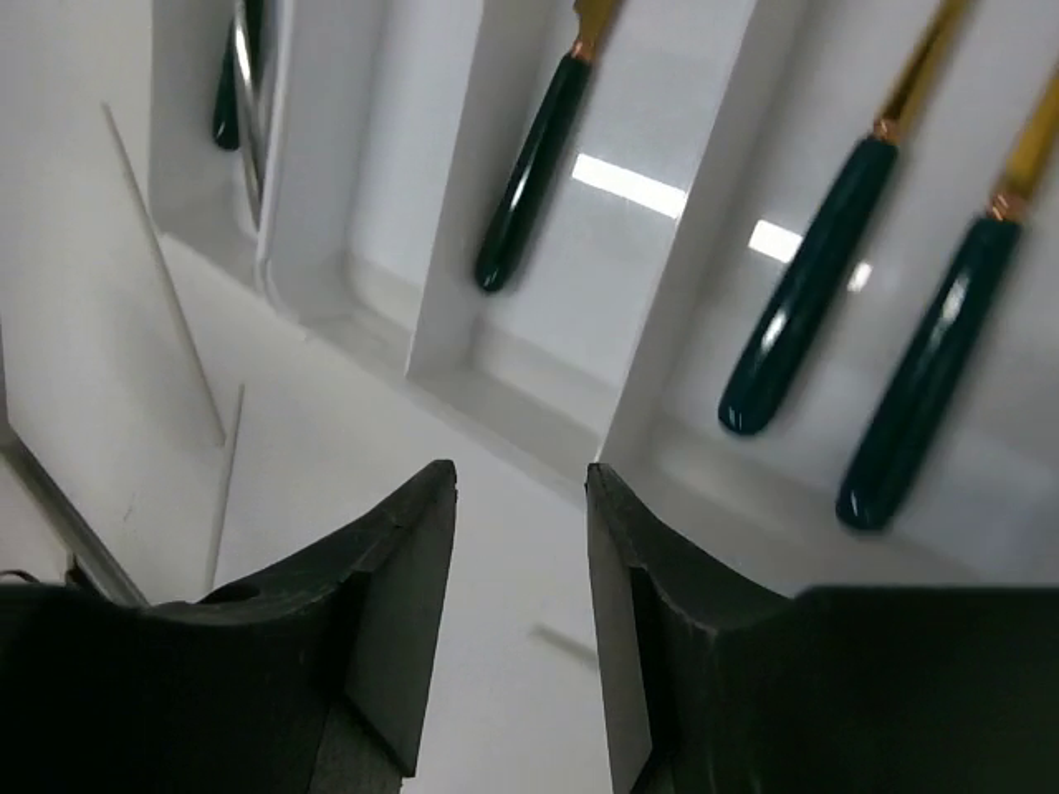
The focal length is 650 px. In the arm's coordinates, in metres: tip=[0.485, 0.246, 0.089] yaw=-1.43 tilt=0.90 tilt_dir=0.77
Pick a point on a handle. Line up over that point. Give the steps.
Handle: at (899, 437)
Going straight down, the gripper lands at: (630, 432)
Gap right in the picture ~ 0.069 m
Gap up in the picture ~ 0.007 m
Picture right, in the arm's axes = (cos(yaw), sin(yaw)) = (cos(-1.43), sin(-1.43)) = (0.140, -0.990)
Picture up, in the arm's axes = (-sin(yaw), cos(yaw)) = (0.990, 0.140)
Move = gap right * picture right + gap up * picture up = 0.069 * (0.140, -0.990) + 0.007 * (0.990, 0.140) = (0.017, -0.067) m
Target = tip + move = (0.485, 0.246) + (0.017, -0.067) = (0.502, 0.179) m
Length of the move = sqrt(0.017**2 + (-0.067)**2) = 0.069 m
Lined up before the move (within 0.02 m)? 0.069 >= 0.02, so no
